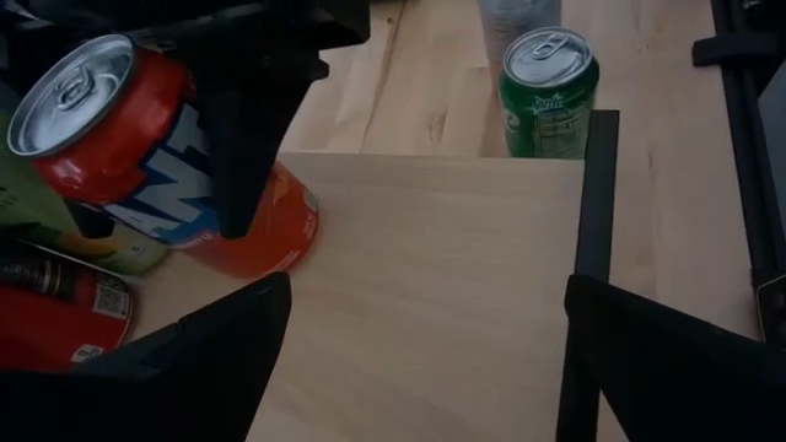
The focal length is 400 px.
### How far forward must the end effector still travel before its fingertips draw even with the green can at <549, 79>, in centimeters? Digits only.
16.7

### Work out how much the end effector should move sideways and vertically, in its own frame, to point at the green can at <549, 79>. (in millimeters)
86 right, 56 up

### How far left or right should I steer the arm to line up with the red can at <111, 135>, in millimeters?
104 left

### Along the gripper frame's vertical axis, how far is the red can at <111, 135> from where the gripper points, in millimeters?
38 up

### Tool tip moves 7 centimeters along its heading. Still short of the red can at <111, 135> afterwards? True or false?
False.

